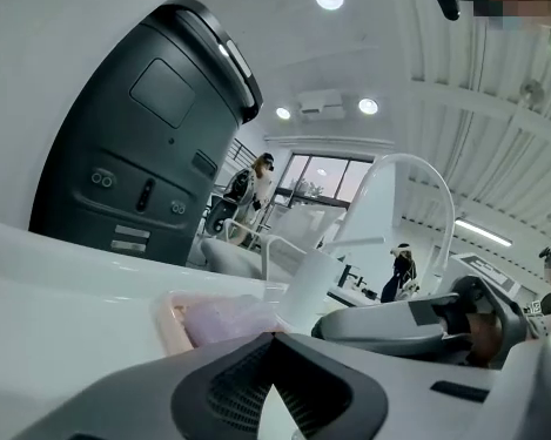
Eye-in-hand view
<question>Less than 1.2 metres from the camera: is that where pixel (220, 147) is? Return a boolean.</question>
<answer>true</answer>
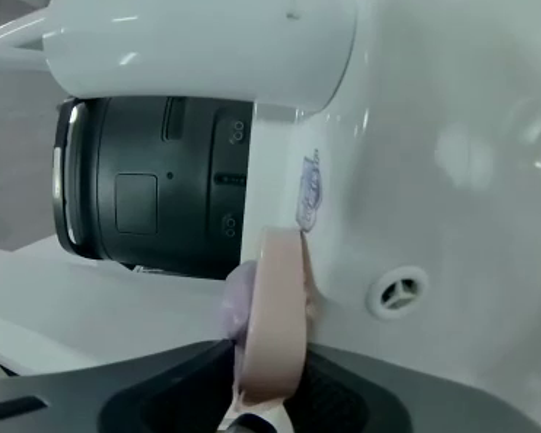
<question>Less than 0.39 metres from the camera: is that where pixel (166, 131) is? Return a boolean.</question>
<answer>false</answer>
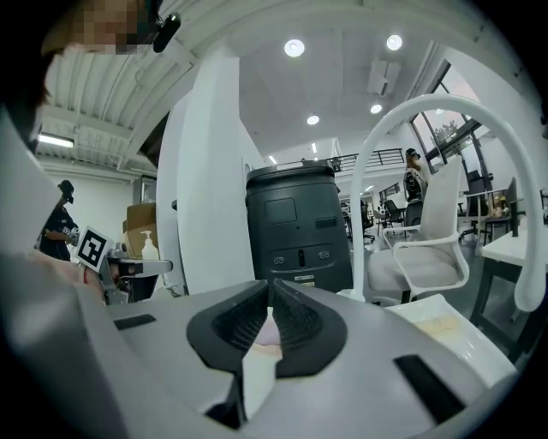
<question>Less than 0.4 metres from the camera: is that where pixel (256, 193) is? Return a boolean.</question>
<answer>false</answer>
